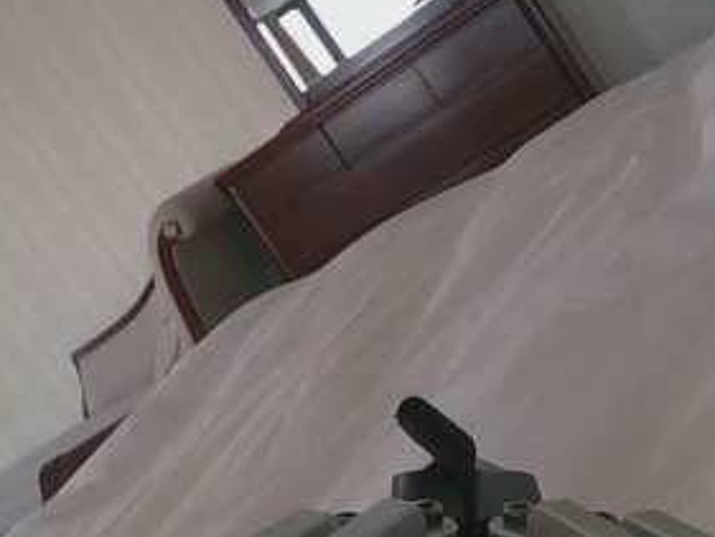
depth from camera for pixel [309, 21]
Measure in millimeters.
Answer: Depth: 3405 mm.
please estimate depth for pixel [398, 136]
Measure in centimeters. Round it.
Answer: I'd estimate 300 cm.
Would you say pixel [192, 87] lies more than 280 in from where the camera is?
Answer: no
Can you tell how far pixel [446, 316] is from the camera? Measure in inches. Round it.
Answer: It's roughly 32 in from the lens.
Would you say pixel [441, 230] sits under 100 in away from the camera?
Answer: yes
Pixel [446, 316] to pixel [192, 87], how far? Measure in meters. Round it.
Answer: ~2.94 m
